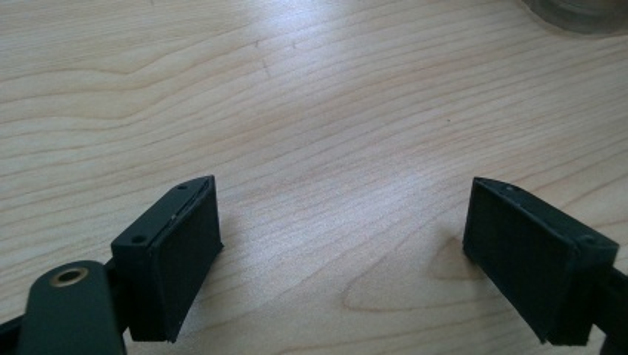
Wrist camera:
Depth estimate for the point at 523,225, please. 6.5 centimeters
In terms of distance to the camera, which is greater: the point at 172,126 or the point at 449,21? the point at 449,21
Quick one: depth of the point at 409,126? 12.5 centimeters
